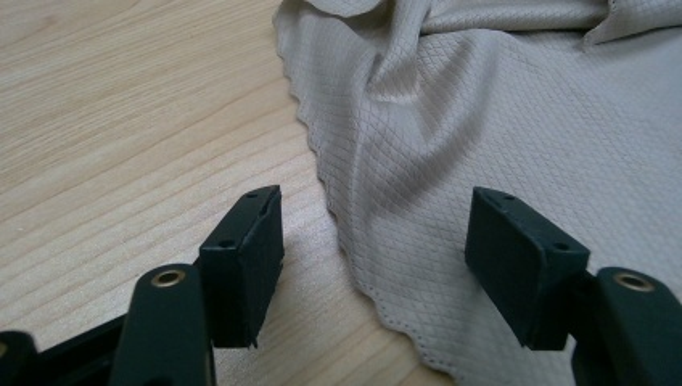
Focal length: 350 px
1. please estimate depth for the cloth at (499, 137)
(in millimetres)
131 mm.
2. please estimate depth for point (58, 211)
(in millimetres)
115 mm.
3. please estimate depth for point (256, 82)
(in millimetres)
146 mm.
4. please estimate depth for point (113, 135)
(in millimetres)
132 mm.
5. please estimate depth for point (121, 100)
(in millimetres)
141 mm.
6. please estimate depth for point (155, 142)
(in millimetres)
130 mm.
